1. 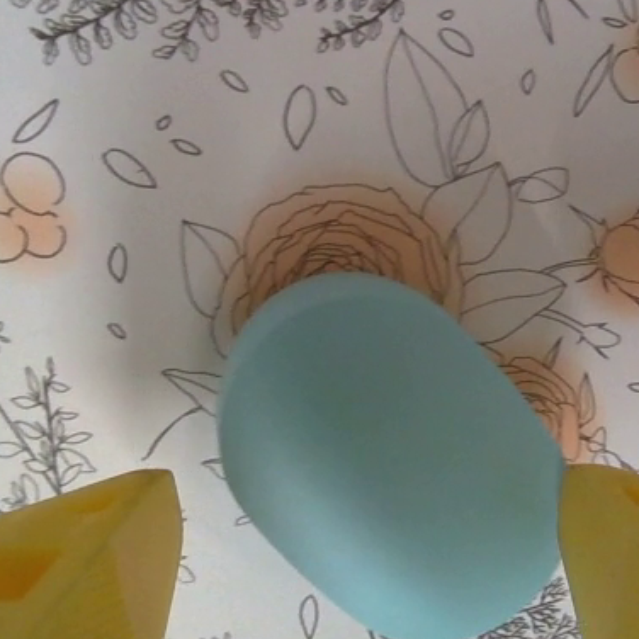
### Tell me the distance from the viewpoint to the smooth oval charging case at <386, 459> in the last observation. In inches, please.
3.5

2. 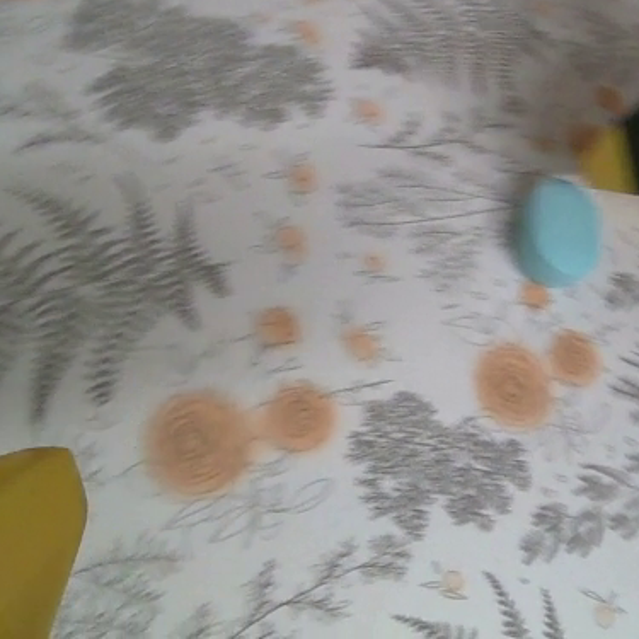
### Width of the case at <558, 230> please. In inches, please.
1.8

